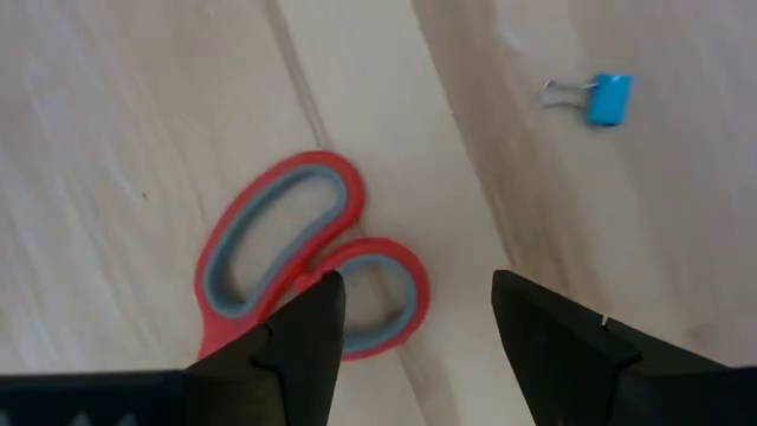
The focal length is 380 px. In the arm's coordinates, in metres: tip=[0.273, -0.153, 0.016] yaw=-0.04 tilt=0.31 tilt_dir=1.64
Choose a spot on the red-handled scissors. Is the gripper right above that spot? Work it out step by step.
Red-handled scissors: at (351, 202)
Spot straight below the gripper: (414, 272)
Error right in the picture ≈ -0.021 m
Error up in the picture ≈ 0.023 m
Picture right, in the arm's axes = (cos(yaw), sin(yaw)) = (cos(-0.04), sin(-0.04)) = (0.999, -0.040)
Picture up, in the arm's axes = (-sin(yaw), cos(yaw)) = (0.040, 0.999)
Move = error right · picture right + error up · picture up = -0.021 · (0.999, -0.040) + 0.023 · (0.040, 0.999) = (-0.020, 0.024) m
New position = tip + move = (0.273, -0.153) + (-0.020, 0.024) = (0.253, -0.129) m
Length of the move = √((-0.020)² + 0.024²) = 0.031 m
Lined up (within 0.02 m)? 0.031 ≥ 0.02, so no
